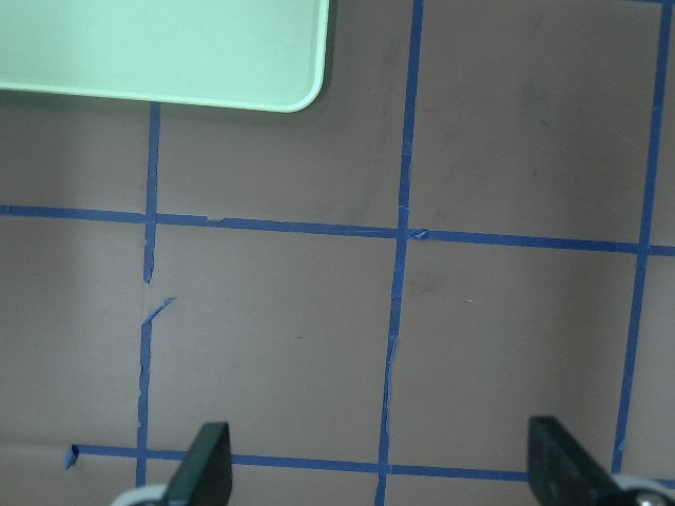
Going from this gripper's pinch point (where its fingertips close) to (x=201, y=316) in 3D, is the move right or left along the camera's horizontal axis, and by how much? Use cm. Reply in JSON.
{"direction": "left", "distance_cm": 14.7}

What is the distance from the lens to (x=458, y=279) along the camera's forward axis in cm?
48.2

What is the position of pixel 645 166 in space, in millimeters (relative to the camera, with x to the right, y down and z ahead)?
(297, -86, 472)

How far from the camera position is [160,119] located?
466 millimetres

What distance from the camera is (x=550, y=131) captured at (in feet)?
1.539

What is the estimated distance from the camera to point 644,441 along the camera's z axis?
0.497 m

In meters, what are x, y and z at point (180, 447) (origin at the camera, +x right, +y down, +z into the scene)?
(-0.160, 0.195, 0.495)

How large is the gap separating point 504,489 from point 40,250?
20.60 inches

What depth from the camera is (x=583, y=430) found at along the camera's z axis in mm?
496

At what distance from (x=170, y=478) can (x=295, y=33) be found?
0.458 m

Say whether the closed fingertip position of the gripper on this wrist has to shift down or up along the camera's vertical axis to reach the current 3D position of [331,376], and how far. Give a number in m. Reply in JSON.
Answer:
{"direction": "down", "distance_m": 0.064}

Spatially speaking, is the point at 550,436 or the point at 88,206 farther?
the point at 88,206

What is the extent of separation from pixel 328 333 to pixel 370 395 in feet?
0.251

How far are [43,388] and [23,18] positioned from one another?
0.358 m

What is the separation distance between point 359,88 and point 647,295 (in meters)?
0.349

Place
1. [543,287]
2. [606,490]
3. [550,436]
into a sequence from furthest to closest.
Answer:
[543,287] > [550,436] > [606,490]

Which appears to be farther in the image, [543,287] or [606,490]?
[543,287]

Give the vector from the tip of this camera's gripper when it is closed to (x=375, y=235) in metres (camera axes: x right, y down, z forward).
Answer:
(0.024, -0.076, 0.317)

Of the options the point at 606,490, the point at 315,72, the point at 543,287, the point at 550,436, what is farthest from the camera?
the point at 543,287

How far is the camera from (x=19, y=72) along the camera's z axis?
0.461 metres

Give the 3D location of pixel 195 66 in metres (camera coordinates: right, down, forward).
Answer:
(-0.135, -0.177, 0.461)

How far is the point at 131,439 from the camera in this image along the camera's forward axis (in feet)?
1.622

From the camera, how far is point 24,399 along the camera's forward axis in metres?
0.490

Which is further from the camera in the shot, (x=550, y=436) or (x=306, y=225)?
(x=306, y=225)

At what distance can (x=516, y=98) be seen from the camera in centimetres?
46.6

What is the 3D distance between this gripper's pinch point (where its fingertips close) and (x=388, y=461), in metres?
0.372

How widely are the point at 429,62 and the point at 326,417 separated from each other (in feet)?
1.186
